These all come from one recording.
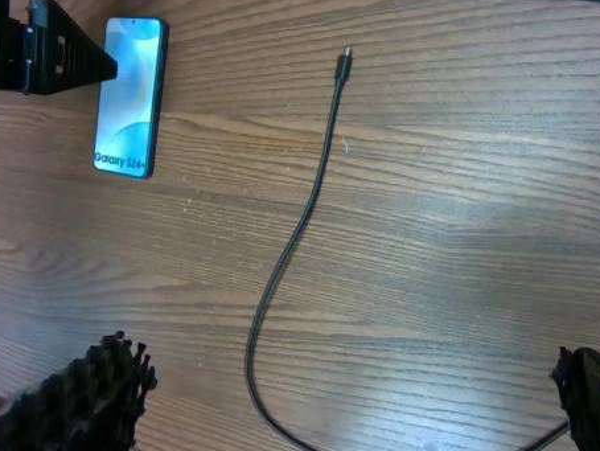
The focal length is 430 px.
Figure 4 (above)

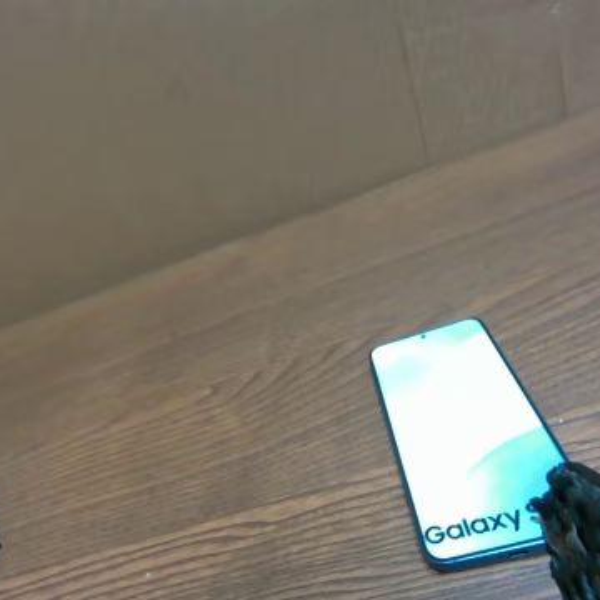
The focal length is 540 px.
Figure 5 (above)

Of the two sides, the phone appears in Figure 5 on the right.
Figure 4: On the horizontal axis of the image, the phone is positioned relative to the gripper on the left.
